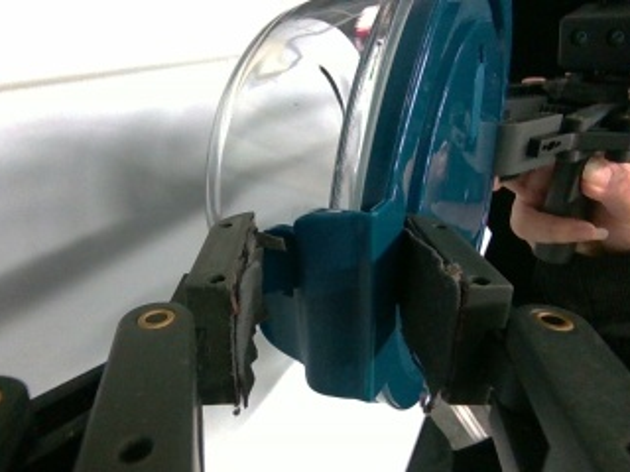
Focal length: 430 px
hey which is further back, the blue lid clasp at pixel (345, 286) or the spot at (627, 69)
The farther one is the spot at (627, 69).
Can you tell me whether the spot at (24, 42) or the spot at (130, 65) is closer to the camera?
Going with the spot at (24, 42).
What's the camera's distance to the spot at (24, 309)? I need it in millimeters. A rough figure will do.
153 millimeters.
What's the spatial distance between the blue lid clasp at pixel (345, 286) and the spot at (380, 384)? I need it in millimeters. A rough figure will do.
My estimate is 30 millimeters.
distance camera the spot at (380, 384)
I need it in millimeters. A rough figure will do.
Looks like 105 millimeters.
